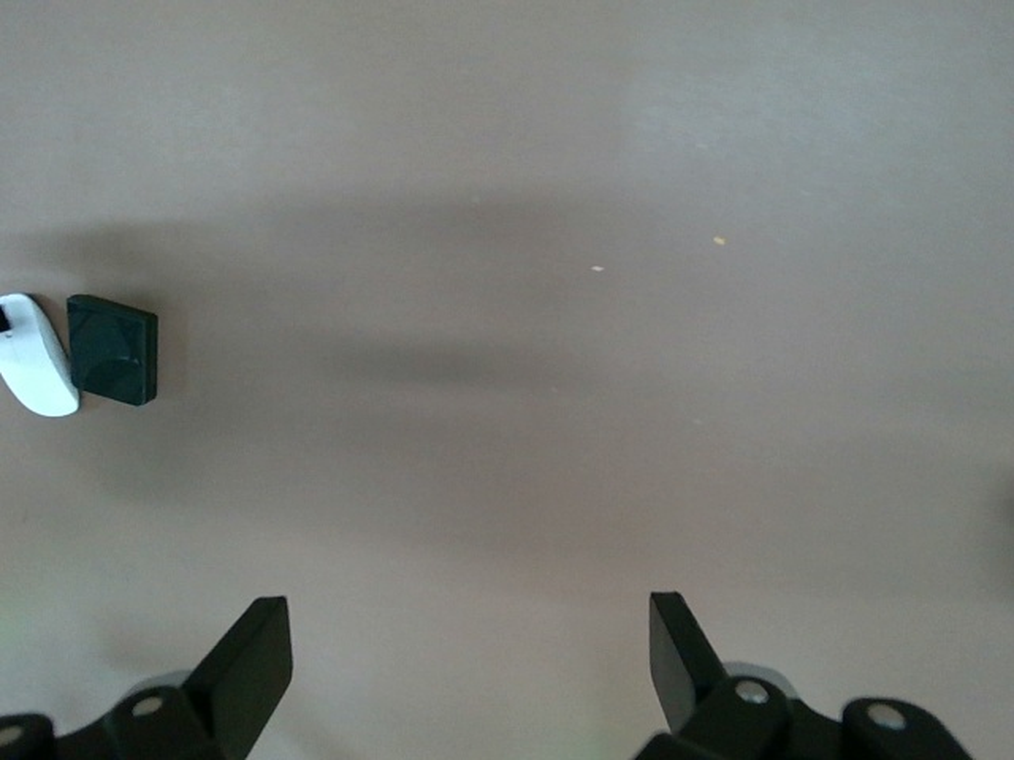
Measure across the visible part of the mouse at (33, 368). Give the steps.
Real size ~ 10.9 cm
Opposite edges: (8, 295), (51, 416)
Size in pixels = sqrt((51 - 8)**2 + (416 - 295)**2) = 128 px
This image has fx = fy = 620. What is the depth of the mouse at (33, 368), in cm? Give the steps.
Distance from the camera = focal length * real size / size in pixels = 620 * 10.9 / 128 = 52.8 cm
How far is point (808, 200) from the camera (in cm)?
39.0
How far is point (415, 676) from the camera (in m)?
0.592
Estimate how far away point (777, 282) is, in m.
0.411
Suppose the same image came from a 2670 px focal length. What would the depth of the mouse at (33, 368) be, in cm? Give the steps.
Distance from the camera = focal length * real size / size in pixels = 2670 * 10.9 / 128 = 227.4 cm
